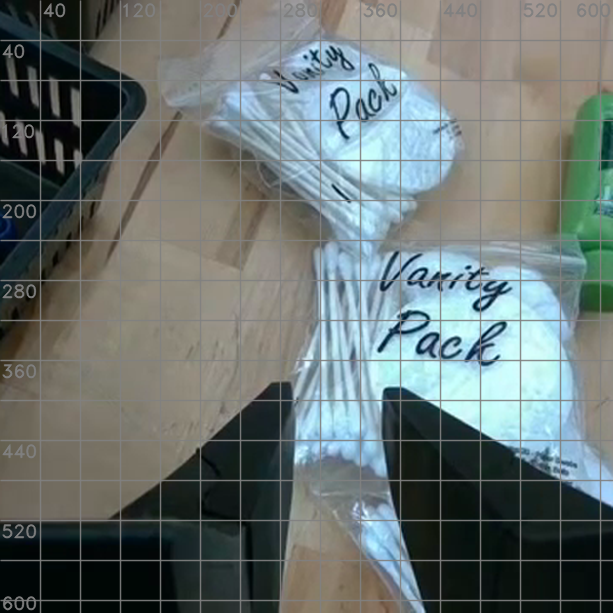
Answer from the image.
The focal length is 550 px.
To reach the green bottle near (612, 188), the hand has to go right.
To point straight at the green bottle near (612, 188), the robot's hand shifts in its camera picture up.
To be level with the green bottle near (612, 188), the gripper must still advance one hundred twenty millimetres.
